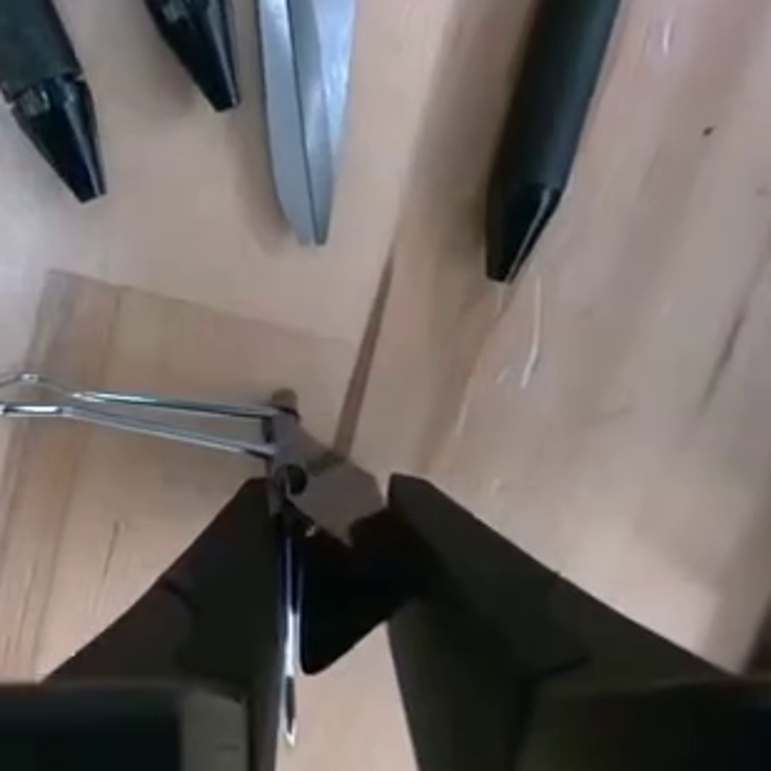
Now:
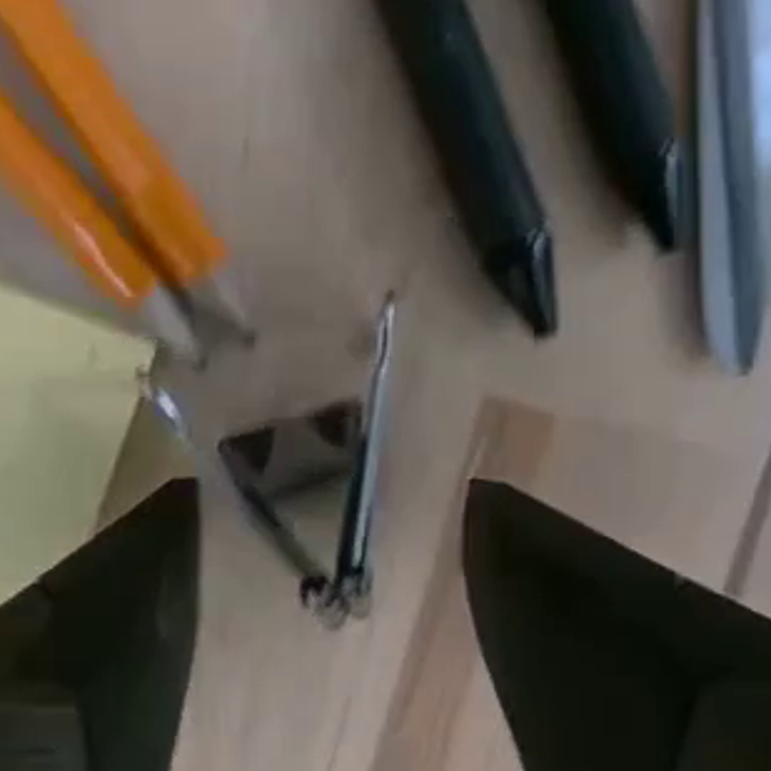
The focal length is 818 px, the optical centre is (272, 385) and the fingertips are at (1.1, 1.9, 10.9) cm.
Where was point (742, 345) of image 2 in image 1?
[316, 217]
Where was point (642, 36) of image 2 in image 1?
out of view
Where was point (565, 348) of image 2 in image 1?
[131, 218]
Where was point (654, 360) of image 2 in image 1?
[234, 234]
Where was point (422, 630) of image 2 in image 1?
[7, 497]
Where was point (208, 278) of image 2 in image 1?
out of view
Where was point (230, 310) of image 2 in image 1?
out of view
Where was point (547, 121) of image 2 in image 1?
out of view
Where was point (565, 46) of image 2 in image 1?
out of view
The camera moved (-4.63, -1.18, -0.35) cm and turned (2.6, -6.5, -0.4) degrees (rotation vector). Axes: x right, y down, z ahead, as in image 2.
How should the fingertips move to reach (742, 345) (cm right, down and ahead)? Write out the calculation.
In image 1: (316, 217)
Lens distortion: small
Corrected for the turn = (316, 217) rotated by (-2.6, 6.5, 0.4) degrees = (410, 254)
Disparity in x = 410 - 742 = -332 px
Pixels from centre = 410 - 272 = 138 px
Depth = (focal length · move right - pixels from centre · move ahead) / disparity = (818 · (-4.63) - 138 · (-0.35)) / (-332) = (-3787.34 - (-48.3)) / (-332) = -3739.04 / (-332) = 11.3 cm
Right of the camera = (x - centre x) · depth / focal length = (742 - 272) · 11.3 / 818 = 6.5 cm
Down from the camera = (y - centre y) · depth / focal length = (345 - 385) · 11.3 / 818 = -0.6 cm
From the fingertips = (right, down, depth) - fingertips = (6.5, -0.6, 11.3) - (1.1, 1.9, 10.9) = (5.4, -2.5, 0.4) cm
If I closed now, would that point be between the fingertips? no
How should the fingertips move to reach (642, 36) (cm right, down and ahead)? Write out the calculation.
In image 1: out of view, so can't triangulate
Depth by eye ≈ 10.1 cm
Right of the camera = (x - centre x) · depth / focal length = (642 - 272) · 10.1 / 818 = 4.6 cm
Down from the camera = (y - centre y) · depth / focal length = (36 - 385) · 10.1 / 818 = -4.3 cm
From the fingertips = (right, down, depth) - fingertips = (4.6, -4.3, 10.1) - (1.1, 1.9, 10.9) = (3.5, -6.2, -0.8) cm
If I closed now, would that point be between the fingertips? no
